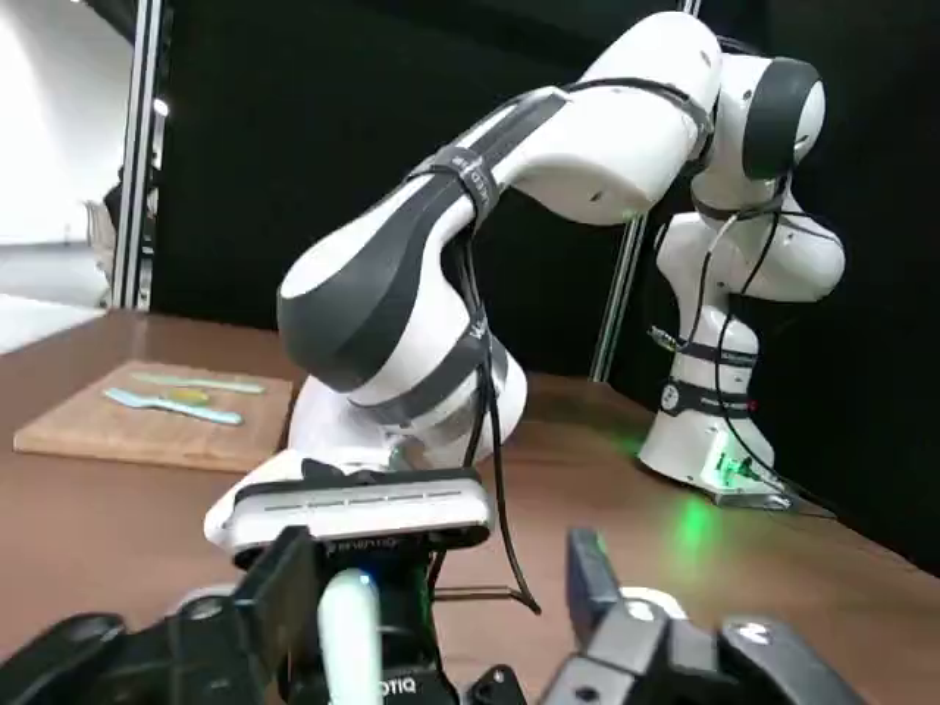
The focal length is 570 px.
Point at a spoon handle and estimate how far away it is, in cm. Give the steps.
Location: (348, 632)
Edge pixels: (321, 638), (381, 636)
Span in the image = sqrt((381 - 321)^2 + (638 - 636)^2) = 60 px
Physical span: about 2.2 cm
Distance = focal length * physical span / span in the image = 570 * 2.2 / 60 = 20.9 cm
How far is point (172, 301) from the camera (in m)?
1.13
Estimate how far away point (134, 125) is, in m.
1.02
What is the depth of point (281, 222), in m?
1.13
